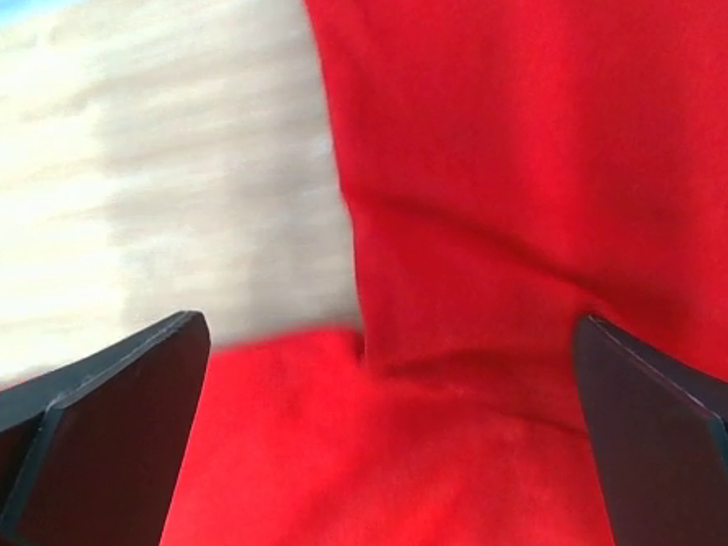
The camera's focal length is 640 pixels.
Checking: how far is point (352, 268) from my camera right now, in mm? About 171 millimetres from the camera.
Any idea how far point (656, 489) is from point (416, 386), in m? Around 0.074 metres, point to point.
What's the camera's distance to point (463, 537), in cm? 16.9 centimetres or so.
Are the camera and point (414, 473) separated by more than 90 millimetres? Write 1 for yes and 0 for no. 1
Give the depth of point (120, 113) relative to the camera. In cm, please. 18.9 centimetres, roughly.
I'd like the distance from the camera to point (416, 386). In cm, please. Somewhere near 16.7 centimetres.
